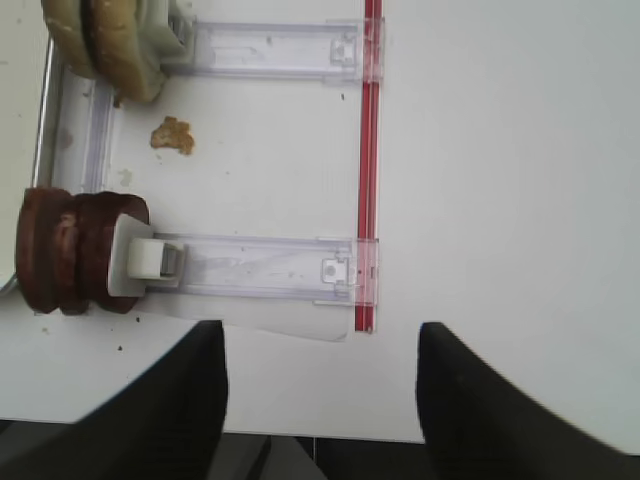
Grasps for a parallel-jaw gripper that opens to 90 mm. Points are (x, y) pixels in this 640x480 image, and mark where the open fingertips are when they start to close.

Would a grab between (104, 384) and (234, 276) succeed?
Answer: No

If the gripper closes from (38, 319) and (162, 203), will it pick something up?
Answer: Yes

